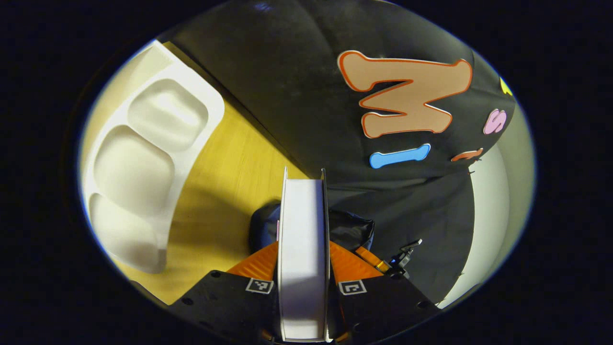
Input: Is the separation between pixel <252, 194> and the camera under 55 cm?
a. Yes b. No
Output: a
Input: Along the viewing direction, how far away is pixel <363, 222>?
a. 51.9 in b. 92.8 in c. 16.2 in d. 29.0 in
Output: c
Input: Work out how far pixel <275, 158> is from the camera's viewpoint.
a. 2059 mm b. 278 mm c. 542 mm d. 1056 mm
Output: c
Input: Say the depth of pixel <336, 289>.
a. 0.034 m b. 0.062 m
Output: b
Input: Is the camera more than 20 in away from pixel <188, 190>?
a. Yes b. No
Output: b
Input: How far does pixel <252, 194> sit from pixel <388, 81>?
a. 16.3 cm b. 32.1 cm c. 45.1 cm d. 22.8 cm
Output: c
